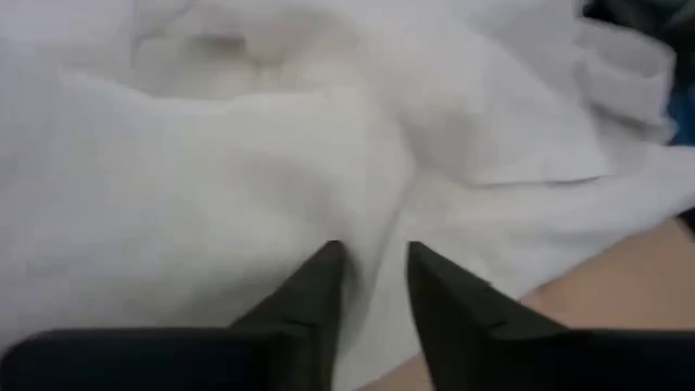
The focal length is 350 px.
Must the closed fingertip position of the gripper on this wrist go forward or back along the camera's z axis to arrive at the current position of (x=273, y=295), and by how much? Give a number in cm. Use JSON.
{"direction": "back", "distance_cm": 4.0}

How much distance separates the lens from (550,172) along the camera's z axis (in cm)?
21.4

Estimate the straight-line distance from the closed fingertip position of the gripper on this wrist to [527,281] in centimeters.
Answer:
12.6

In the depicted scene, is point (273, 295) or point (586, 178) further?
point (586, 178)

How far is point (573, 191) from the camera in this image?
0.699 feet

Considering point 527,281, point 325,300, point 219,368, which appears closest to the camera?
point 219,368

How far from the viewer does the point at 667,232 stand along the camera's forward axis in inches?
9.90

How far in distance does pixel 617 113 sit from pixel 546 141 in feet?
0.21

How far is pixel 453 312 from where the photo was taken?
7.1cm

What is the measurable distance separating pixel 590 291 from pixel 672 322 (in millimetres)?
59

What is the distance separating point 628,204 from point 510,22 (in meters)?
0.13

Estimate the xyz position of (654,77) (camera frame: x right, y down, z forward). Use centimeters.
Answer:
(19.4, -7.8, 22.2)

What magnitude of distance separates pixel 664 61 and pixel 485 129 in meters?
0.14

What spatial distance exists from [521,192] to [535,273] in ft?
0.15

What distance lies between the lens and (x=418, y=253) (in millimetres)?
95

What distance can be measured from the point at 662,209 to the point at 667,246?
50mm

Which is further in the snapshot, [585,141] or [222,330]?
[585,141]

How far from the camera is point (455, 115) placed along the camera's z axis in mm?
198

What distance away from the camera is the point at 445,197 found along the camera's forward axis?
203 millimetres

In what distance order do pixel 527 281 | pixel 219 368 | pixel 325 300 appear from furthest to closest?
pixel 527 281
pixel 325 300
pixel 219 368

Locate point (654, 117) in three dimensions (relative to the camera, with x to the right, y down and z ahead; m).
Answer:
(0.202, -0.054, 0.231)

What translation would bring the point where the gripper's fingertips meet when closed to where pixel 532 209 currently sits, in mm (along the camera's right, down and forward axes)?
(96, -13, 94)

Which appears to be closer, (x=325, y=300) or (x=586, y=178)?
(x=325, y=300)

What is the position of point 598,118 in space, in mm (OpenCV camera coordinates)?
(172, -55, 240)

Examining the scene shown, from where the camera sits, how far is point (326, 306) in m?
0.07

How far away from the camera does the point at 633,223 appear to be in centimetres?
21.1

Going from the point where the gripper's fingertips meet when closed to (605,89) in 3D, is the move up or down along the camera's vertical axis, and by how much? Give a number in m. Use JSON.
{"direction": "up", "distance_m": 0.092}
